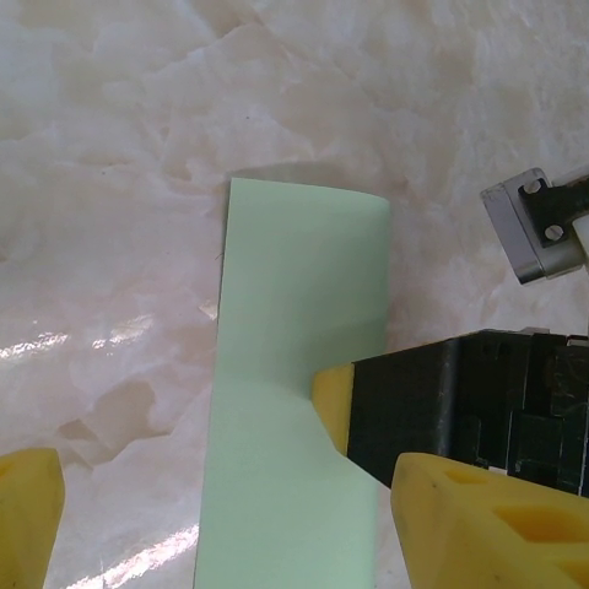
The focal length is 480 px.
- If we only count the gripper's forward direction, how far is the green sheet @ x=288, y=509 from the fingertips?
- roughly 9.5 cm
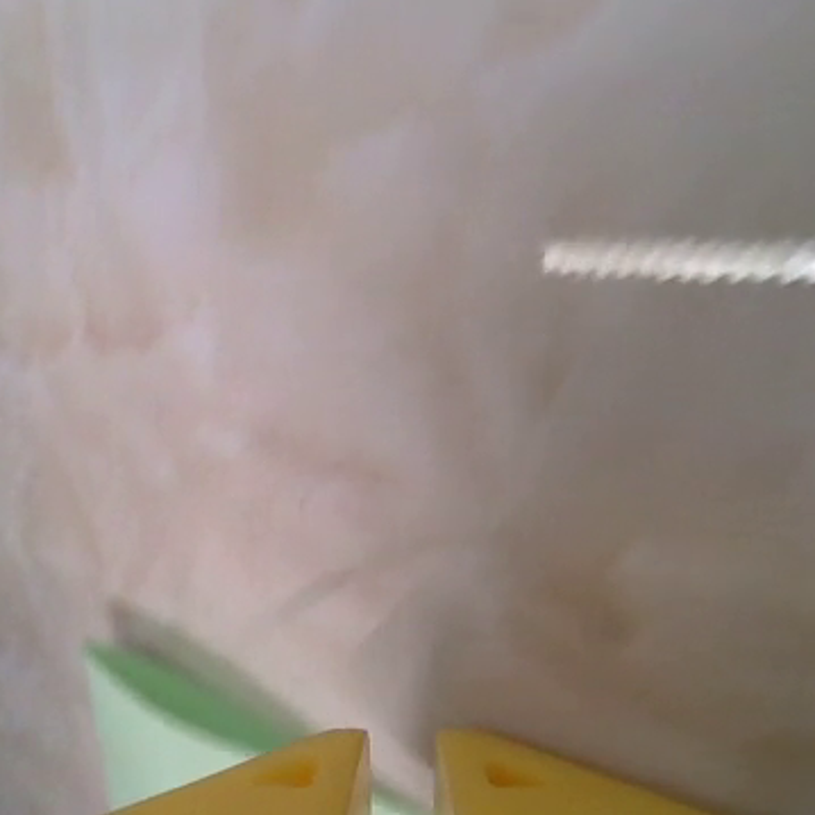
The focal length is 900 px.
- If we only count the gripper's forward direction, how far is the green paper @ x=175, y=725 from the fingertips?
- roughly 2.3 cm
